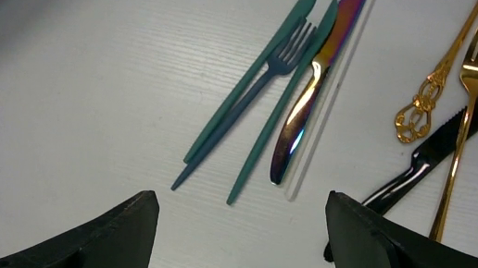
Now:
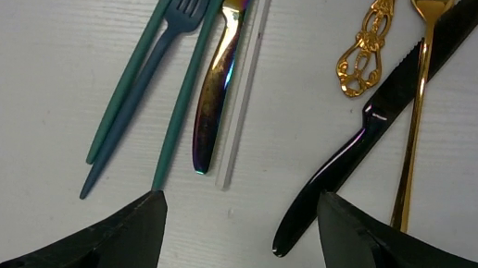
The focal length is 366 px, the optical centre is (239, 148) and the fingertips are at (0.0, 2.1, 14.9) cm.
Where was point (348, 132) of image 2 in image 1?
[398, 170]
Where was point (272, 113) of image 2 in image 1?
[339, 146]
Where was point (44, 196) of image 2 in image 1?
[142, 183]
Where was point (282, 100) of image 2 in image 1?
[348, 137]
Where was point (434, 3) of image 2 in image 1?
out of view
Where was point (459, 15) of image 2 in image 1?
out of view
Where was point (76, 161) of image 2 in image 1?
[175, 159]
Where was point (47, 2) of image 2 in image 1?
[177, 37]
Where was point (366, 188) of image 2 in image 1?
[407, 216]
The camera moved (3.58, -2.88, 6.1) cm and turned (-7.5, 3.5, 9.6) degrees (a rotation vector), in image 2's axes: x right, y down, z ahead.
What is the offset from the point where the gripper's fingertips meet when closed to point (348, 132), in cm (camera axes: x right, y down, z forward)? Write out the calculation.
Same point in image 1: (398, 170)
Lens distortion: small
Without the rotation = (398, 170) rotated by (7.5, -3.5, -9.6) degrees = (370, 98)
Disparity in y = 98 - 132 = -34 px
Pixels from centre = 98 - 148 = -50 px
Depth = (focal length * move down - pixels from centre * move ahead) / disparity = (366 * (-2.88) - (-50) * 6.1) / (-34) = (-1054.08 - (-305)) / (-34) = -749.08 / (-34) = 22.0 cm
Right of the camera = (x - centre x) * depth / focal length = (348 - 239) * 22.0 / 366 = 6.6 cm
Down from the camera = (y - centre y) * depth / focal length = (132 - 148) * 22.0 / 366 = -1.0 cm
Offset = (right, down, depth) - fingertips = (6.6, -1.0, 22.0) - (0.0, 2.1, 14.9) = (6.6, -3.1, 7.1) cm
Between the fingers? no
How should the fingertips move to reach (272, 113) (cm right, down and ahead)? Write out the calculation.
Same point in image 1: (339, 146)
Lens distortion: small
Without the rotation = (339, 146) rotated by (7.5, -3.5, -9.6) degrees = (311, 84)
Disparity in x = 311 - 272 = 39 px
Pixels from centre = 311 - 239 = 72 px
Depth = (focal length * move right - pixels from centre * move ahead) / disparity = (366 * 3.58 - 72 * 6.1) / 39 = (1310.28 - 439.2) / 39 = 871.08 / 39 = 22.3 cm
Right of the camera = (x - centre x) * depth / focal length = (272 - 239) * 22.3 / 366 = 2.0 cm
Down from the camera = (y - centre y) * depth / focal length = (113 - 148) * 22.3 / 366 = -2.1 cm
Offset = (right, down, depth) - fingertips = (2.0, -2.1, 22.3) - (0.0, 2.1, 14.9) = (2.0, -4.2, 7.4) cm
Between the fingers? no
